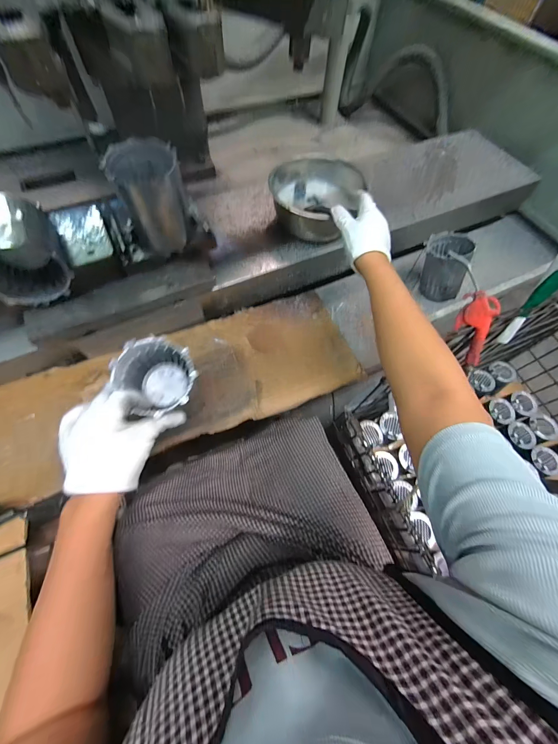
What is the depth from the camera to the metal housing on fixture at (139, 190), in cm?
43.1
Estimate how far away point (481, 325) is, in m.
0.500
